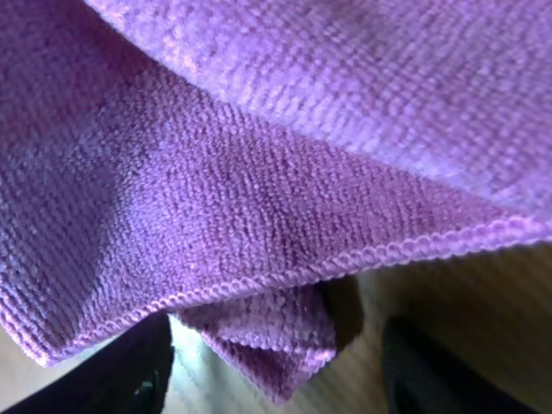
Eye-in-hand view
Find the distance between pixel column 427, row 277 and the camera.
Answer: 3.6 in
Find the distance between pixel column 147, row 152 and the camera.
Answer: 3.6 in
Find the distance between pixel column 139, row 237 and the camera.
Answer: 3.7 in
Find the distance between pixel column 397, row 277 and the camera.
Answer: 3.7 in
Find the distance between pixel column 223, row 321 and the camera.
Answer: 3.7 in
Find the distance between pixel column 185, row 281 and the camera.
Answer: 3.6 in
